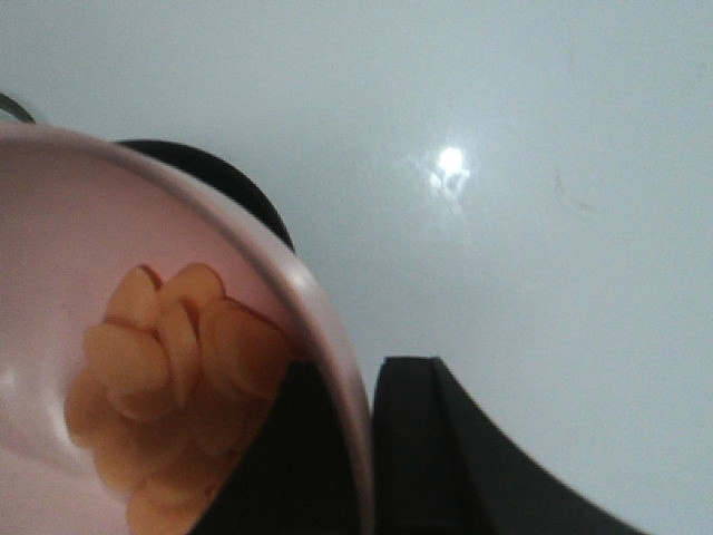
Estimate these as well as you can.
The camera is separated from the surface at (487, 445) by 3.2 in.
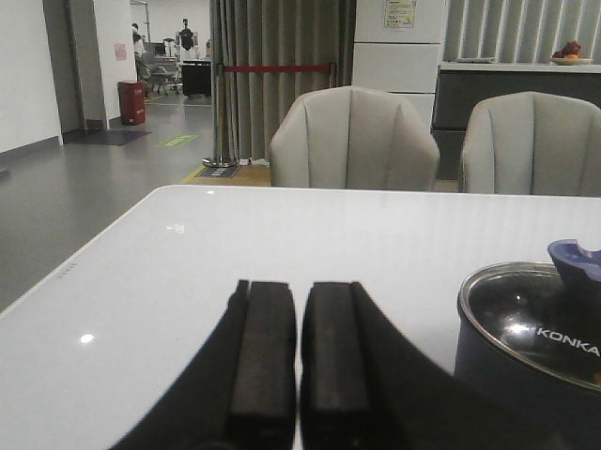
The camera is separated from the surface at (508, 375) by 11.7 in.
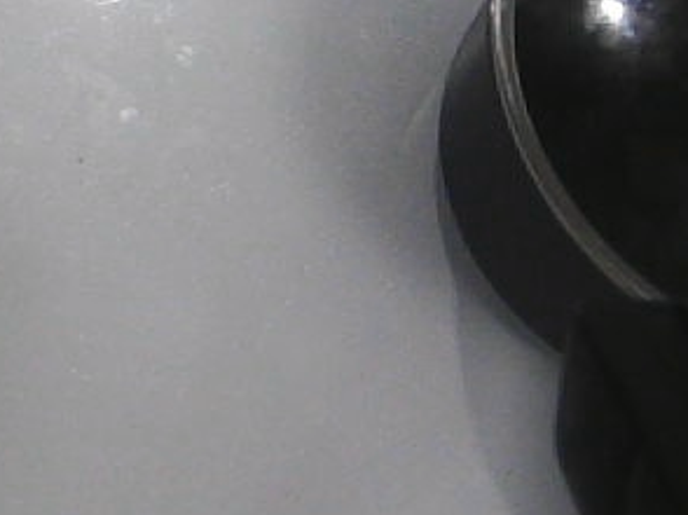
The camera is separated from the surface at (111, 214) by 14.7 in.
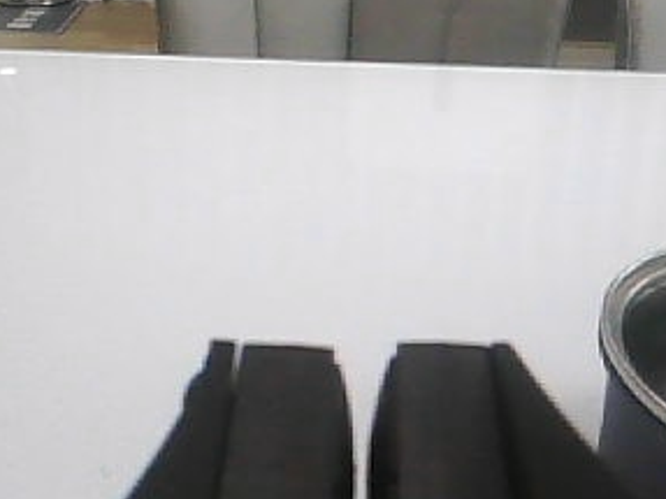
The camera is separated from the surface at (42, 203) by 25.5 in.
